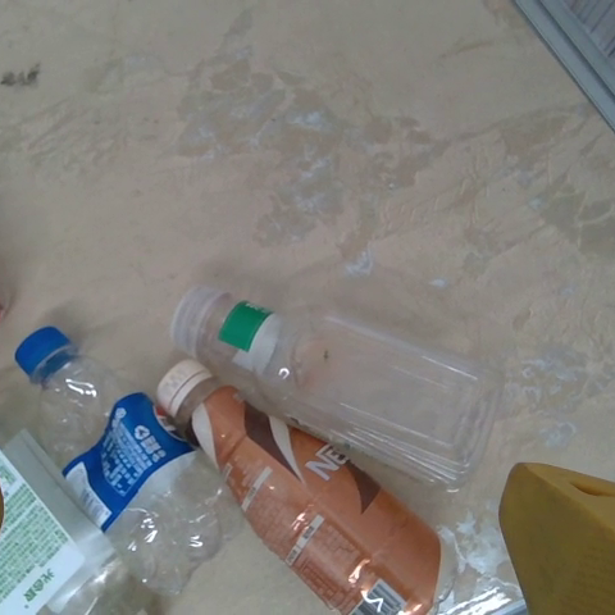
- Would nudging the blue-capped bottle at (149, 490) a little to the left in the camera's view make the gap between the blue-capped bottle at (149, 490) and the gripper larger or smaller?
= larger
- If the blue-capped bottle at (149, 490) gets towed away from the middle of the image, which side goes first, left or right?
= left
